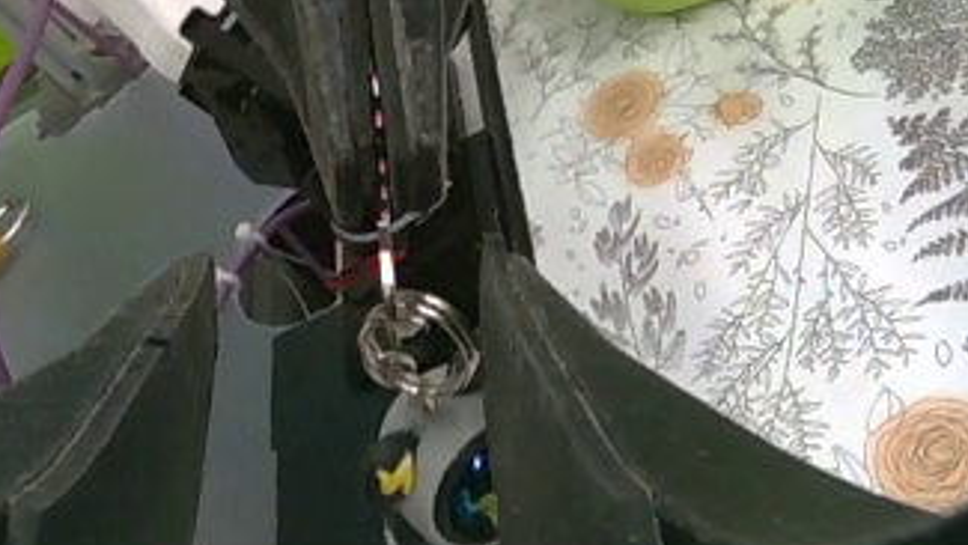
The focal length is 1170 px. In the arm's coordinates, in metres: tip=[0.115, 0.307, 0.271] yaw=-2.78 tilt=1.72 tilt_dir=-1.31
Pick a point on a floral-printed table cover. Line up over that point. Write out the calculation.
Floral-printed table cover: at (948, 201)
Spot straight below the gripper: below the image
Error right in the image: about 0.080 m
Error up in the image: about 0.192 m
Image right, in the arm's axes = (cos(yaw), sin(yaw)) = (cos(-2.78), sin(-2.78)) = (-0.935, -0.354)
Image up, in the arm's axes = (-sin(yaw), cos(yaw)) = (0.354, -0.935)
Move = error right * image right + error up * image up = 0.080 * (-0.935, -0.354) + 0.192 * (0.354, -0.935) = (-0.007, -0.208) m
Target = tip + move = (0.115, 0.307) + (-0.007, -0.208) = (0.108, 0.099) m
Length of the move = sqrt((-0.007)^2 + (-0.208)^2) = 0.208 m
Lined up to begin with (within 0.02 m)? 0.208 >= 0.02, so no
